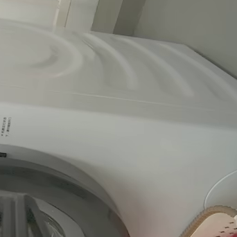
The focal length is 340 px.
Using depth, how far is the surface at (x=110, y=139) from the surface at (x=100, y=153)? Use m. 0.023 metres
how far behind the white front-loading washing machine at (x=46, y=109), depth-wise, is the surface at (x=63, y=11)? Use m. 0.863 metres
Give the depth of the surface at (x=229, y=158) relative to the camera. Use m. 0.543 metres
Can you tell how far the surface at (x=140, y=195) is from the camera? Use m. 0.526 metres
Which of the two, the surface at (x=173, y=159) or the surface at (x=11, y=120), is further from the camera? The surface at (x=173, y=159)
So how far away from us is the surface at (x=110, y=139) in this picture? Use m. 0.477 metres
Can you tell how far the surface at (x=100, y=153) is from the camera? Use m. 0.478 metres
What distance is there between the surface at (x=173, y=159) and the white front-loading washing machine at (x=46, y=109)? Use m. 0.194 metres
